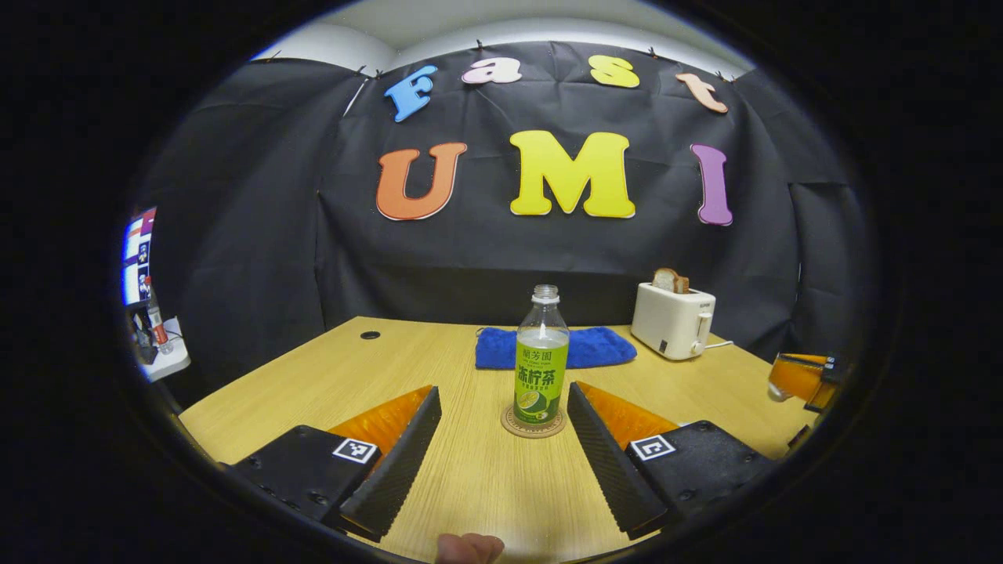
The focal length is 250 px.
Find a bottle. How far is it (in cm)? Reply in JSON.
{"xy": [544, 335], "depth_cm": 24.4}
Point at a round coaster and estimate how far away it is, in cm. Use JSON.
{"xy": [517, 428], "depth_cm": 26.1}
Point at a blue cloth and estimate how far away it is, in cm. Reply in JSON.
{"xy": [597, 347], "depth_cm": 46.6}
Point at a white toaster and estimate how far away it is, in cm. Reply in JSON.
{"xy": [674, 316], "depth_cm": 39.8}
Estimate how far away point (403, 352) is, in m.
0.474
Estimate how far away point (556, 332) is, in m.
0.245
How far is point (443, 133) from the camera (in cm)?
61.4
